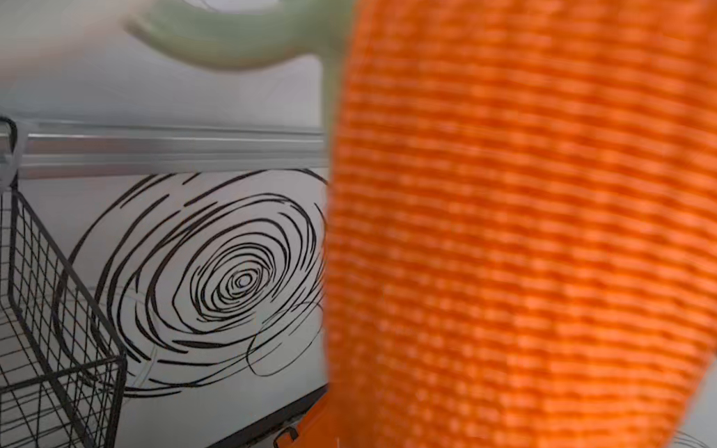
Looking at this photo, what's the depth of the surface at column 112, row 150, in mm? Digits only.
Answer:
374
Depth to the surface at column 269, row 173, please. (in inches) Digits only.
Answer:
20.4
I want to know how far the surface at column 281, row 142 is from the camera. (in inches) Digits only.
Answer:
18.7
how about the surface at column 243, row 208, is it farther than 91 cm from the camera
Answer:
no
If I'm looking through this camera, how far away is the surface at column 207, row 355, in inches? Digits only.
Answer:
23.9
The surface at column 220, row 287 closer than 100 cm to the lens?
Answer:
yes
